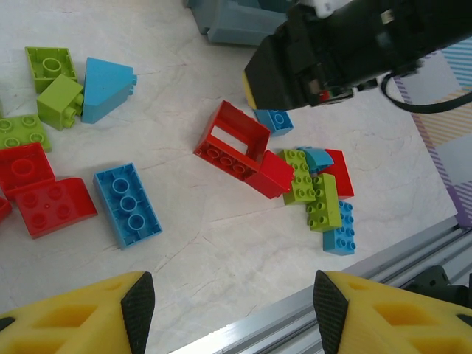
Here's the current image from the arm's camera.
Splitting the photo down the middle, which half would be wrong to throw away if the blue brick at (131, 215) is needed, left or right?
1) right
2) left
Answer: 2
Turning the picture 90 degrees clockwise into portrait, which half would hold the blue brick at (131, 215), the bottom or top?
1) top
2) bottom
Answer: 1
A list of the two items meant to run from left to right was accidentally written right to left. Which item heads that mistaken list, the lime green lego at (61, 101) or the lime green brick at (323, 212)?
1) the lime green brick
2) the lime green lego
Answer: 1
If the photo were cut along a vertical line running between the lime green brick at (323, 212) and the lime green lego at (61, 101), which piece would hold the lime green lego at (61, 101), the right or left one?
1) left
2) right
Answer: 1
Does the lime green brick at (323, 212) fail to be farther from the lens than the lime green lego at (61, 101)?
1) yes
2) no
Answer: 2
